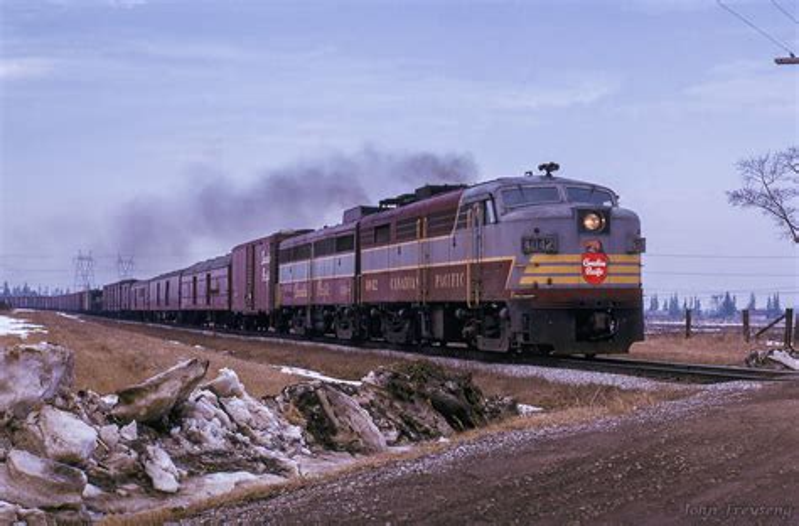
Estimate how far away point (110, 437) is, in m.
10.95
